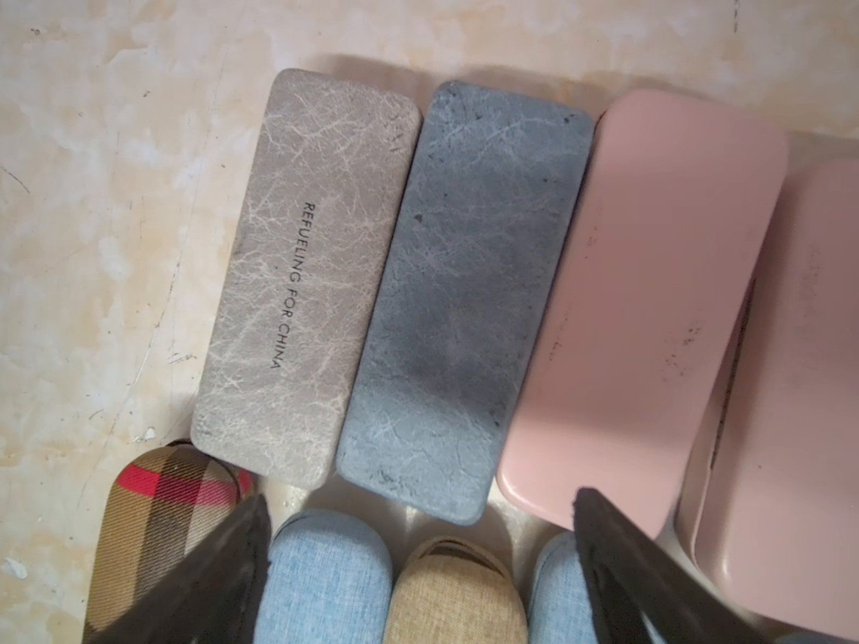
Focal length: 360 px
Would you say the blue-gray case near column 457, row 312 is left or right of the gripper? Compared with the jaws, the blue-gray case near column 457, row 312 is off to the right.
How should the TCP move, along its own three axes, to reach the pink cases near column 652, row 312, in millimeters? Reaching the pink cases near column 652, row 312 means the fingers travel 95 mm right, 25 mm up and 70 mm forward.
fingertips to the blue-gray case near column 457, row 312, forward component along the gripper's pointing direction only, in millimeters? The forward distance from the fingertips along the gripper's pointing direction to the blue-gray case near column 457, row 312 is 73 mm.
